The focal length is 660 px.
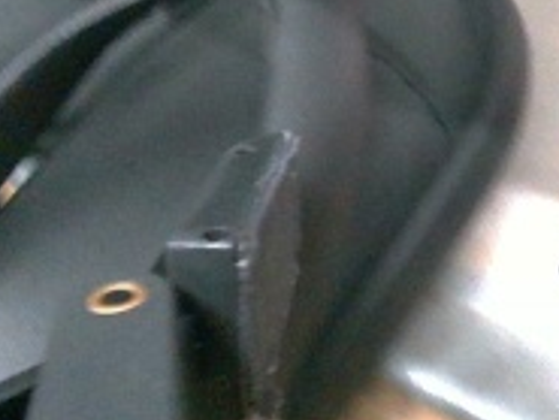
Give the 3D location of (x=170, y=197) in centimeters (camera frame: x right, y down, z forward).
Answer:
(-2.7, -0.3, 17.3)

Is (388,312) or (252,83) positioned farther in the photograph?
(252,83)

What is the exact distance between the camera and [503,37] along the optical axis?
18.9cm

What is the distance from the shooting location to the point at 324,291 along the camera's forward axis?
141 millimetres

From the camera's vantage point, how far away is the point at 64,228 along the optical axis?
17.5 cm

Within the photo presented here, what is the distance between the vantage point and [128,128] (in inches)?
7.56

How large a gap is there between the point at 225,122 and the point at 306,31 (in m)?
0.047

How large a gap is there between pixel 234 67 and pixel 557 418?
130 millimetres

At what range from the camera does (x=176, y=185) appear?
0.175 metres

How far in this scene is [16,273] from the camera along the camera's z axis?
0.554 ft

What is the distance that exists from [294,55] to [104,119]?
0.248 ft

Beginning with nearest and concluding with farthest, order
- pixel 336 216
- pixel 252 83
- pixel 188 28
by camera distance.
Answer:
pixel 336 216 < pixel 252 83 < pixel 188 28

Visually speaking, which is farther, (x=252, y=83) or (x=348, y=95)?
(x=252, y=83)

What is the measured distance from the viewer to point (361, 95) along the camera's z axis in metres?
0.144

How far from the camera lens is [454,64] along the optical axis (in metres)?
0.186

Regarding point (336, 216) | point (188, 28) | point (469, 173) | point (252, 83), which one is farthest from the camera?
point (188, 28)

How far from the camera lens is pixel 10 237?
0.581 ft

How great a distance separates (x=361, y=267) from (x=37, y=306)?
0.072 m

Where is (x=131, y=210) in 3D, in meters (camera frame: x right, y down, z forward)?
(-0.037, 0.000, 0.174)

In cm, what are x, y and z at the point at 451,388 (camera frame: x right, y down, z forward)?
(4.2, 4.4, 16.0)

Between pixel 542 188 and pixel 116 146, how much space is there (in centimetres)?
12.7

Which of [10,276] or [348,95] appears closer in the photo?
[348,95]

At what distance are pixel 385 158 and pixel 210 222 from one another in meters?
0.096
